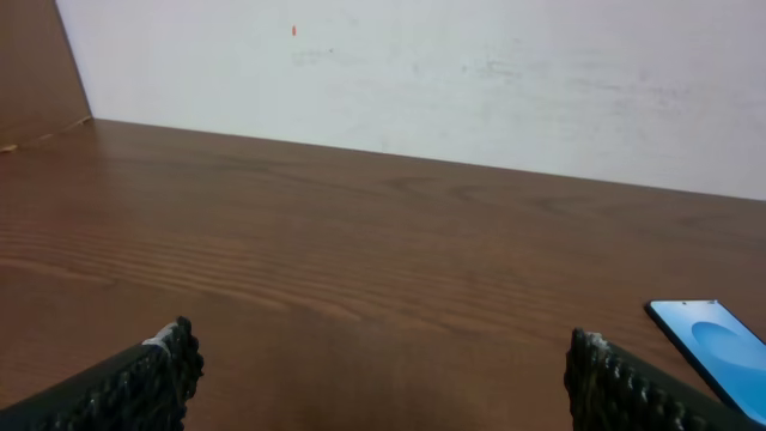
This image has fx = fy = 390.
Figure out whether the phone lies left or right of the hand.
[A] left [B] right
[B]
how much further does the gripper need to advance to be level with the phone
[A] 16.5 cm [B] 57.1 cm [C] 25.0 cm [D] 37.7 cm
[A]
